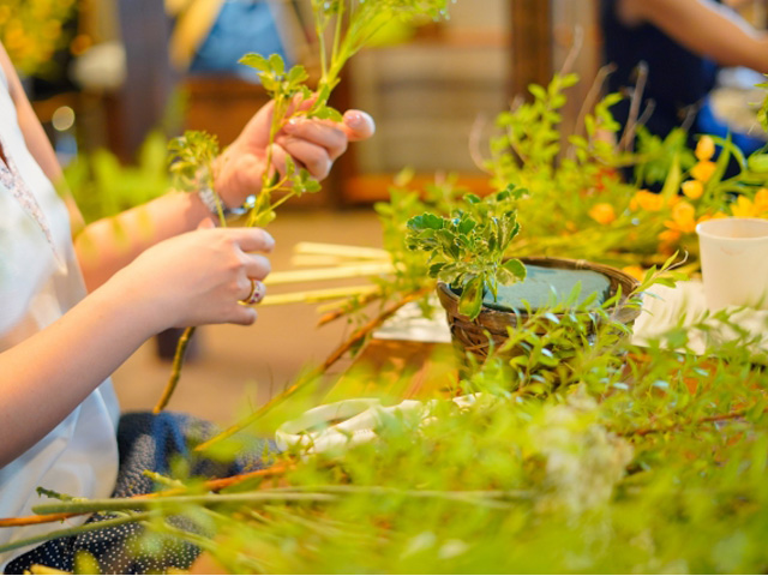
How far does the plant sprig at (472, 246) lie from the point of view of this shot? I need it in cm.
Roughly 93.4 centimetres from the viewpoint.
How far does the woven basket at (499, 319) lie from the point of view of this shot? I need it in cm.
Roughly 93.4 centimetres from the viewpoint.
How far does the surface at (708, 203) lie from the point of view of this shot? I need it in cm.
Roughly 123.6 centimetres from the viewpoint.
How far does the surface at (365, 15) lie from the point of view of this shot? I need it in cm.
Roughly 102.0 centimetres from the viewpoint.
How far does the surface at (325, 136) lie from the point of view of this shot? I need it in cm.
Roughly 117.1 centimetres from the viewpoint.
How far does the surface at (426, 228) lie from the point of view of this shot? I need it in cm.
Roughly 93.4 centimetres from the viewpoint.
